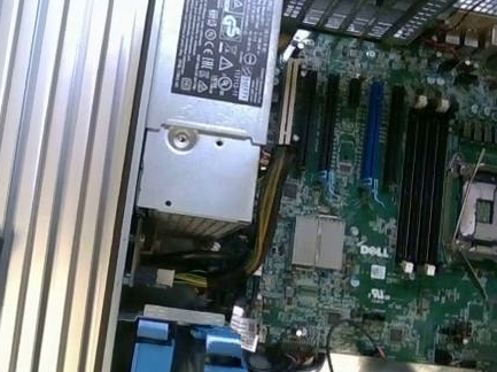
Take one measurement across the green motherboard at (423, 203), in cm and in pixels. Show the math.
True size ~ 28.4 cm
Edges: (404, 361), (443, 51)
Apparent size = sqrt((443 - 404)**2 + (361 - 51)**2) = 312 px
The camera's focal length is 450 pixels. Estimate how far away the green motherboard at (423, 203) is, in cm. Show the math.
Distance from the camera = focal length * true size / apparent size = 450 * 28.4 / 312 = 41.0 cm
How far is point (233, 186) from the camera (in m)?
0.241
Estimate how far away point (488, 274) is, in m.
0.403
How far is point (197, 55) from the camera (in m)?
0.243
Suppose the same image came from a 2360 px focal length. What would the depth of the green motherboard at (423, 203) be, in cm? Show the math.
Distance from the camera = focal length * true size / apparent size = 2360 * 28.4 / 312 = 214.8 cm
